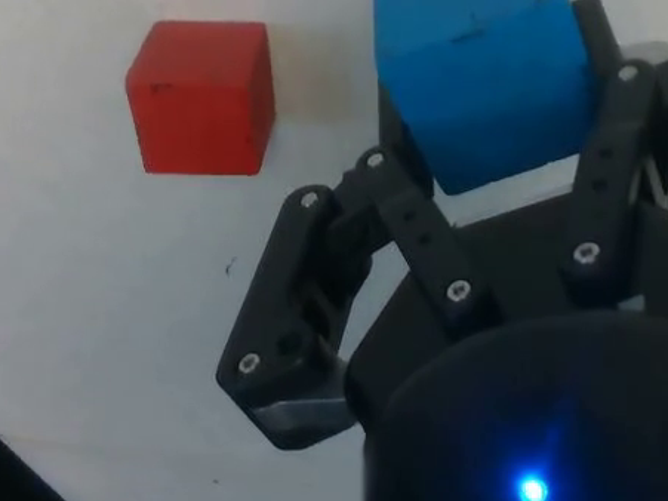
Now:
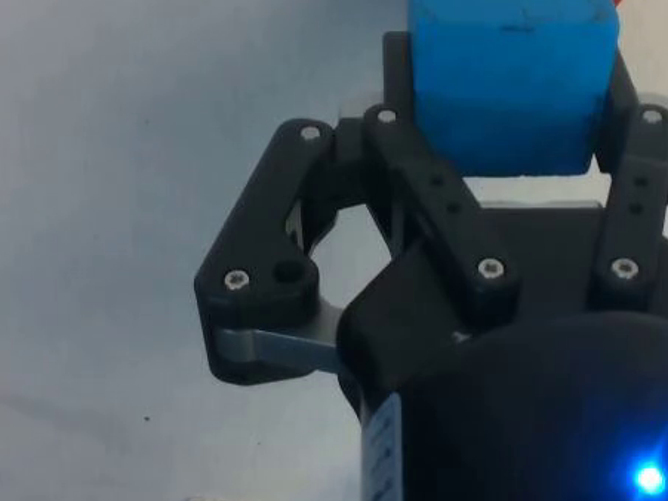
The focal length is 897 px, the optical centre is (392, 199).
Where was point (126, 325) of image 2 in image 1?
[157, 411]
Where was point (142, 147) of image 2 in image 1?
[88, 281]
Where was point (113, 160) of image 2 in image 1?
[76, 295]
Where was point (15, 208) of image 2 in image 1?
[39, 345]
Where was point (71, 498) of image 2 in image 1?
out of view
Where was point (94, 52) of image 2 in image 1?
[22, 228]
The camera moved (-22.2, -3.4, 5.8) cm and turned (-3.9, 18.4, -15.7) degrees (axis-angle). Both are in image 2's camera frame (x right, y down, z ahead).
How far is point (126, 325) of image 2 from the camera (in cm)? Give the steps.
Same point in image 1: (157, 411)
Lens distortion: small
Without the rotation = (157, 411) rotated by (3.9, -18.4, 15.7) degrees = (-235, 252)
Parallax in x = -235 - 126 = -361 px
Pixels from centre = -235 - 392 = -627 px
Depth = (focal length · move right - pixels from centre · move ahead) / parallax = (897 · (-22.2) - (-627) · 5.8) / (-361) = (-19913.4 - (-3636.6)) / (-361) = -16276.8 / (-361) = 45.1 cm
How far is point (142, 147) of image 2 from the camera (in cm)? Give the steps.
Same point in image 1: (88, 281)
Lens distortion: small
Without the rotation = (88, 281) rotated by (3.9, -18.4, 15.7) degrees = (-288, 84)
Parallax in x = -288 - 142 = -430 px
Pixels from centre = -288 - 392 = -680 px
Depth = (focal length · move right - pixels from centre · move ahead) / parallax = (897 · (-22.2) - (-680) · 5.8) / (-430) = (-19913.4 - (-3944)) / (-430) = -15969.4 / (-430) = 37.1 cm
